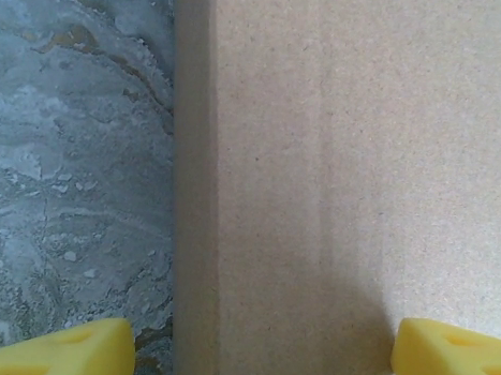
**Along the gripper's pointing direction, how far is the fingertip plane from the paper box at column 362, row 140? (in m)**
About 0.023 m along the axis.

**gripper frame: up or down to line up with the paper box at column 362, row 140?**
Shift up.

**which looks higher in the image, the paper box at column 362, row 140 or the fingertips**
In the image, the paper box at column 362, row 140 appears higher than the fingertips.

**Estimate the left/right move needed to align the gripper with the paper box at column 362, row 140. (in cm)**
It's 2.2 cm right.

